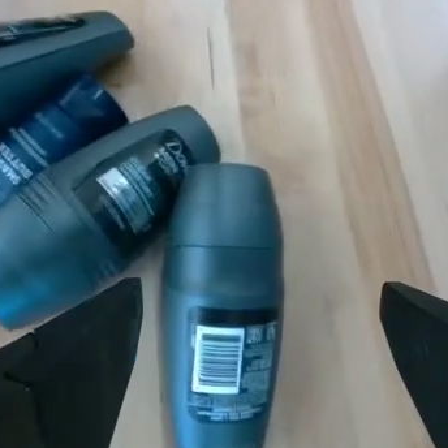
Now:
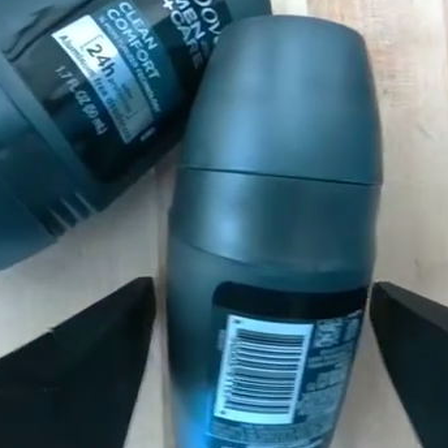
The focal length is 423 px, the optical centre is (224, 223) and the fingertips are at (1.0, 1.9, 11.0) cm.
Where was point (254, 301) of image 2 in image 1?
[210, 316]
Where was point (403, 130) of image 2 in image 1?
[309, 211]
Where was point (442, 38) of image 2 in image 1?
[332, 152]
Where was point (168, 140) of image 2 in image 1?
[159, 230]
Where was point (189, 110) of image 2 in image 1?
[170, 214]
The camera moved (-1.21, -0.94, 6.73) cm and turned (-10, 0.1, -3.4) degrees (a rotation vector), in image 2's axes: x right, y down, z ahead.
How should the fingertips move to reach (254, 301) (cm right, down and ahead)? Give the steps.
Match in image 1: (210, 316)
Lens distortion: small
With the camera's turn undone = (210, 316) rotated by (10, -0.1, 3.4) degrees = (206, 240)
Shift in y = 240 − 301 = -61 px
Pixels from centre = 240 − 223 = 17 px
Depth = (focal length × move down − pixels from centre × move ahead) / shift = (423 × (-0.94) − 17 × 6.73) / (-61) = (-397.62 − 114.41) / (-61) = -512.03 / (-61) = 8.4 cm
Right of the camera = (x − centre x) × depth / focal length = (254 − 224) × 8.4 / 423 = 0.6 cm
Down from the camera = (y − centre y) × depth / focal length = (301 − 223) × 8.4 / 423 = 1.5 cm
From the fingertips = (right, down, depth) − fingertips = (0.6, 1.5, 8.4) − (1.0, 1.9, 11.0) = (-0.4, -0.4, -2.6) cm
Between the fingers? maybe
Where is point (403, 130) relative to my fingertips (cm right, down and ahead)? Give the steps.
Match in image 1: (309, 211)
Lens distortion: small
With the camera's turn undone = (309, 211) rotated by (10, -0.1, 3.4) degrees = (313, 141)
Shift in x = 313 − 403 = -90 px
Pixels from centre = 313 − 224 = 89 px
Depth = (focal length × move right − pixels from centre × move ahead) / shift = (423 × (-1.21) − 89 × 6.73) / (-90) = (-511.83 − 598.97) / (-90) = -1110.8 / (-90) = 12.3 cm
Right of the camera = (x − centre x) × depth / focal length = (403 − 224) × 12.3 / 423 = 5.2 cm
Down from the camera = (y − centre y) × depth / focal length = (130 − 223) × 12.3 / 423 = -2.7 cm
From the fingertips = (right, down, depth) − fingertips = (5.2, -2.7, 12.3) − (1.0, 1.9, 11.0) = (4.2, -4.6, 1.3) cm
Between the fingers? no
